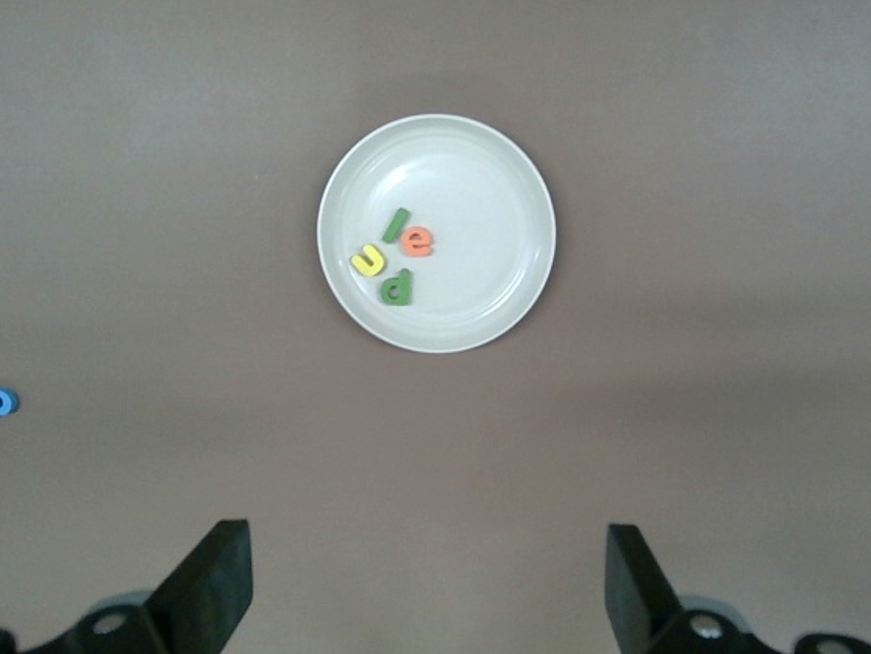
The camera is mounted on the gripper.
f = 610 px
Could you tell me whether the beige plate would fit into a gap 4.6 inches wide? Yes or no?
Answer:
no
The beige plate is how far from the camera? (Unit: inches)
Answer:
20.1 inches
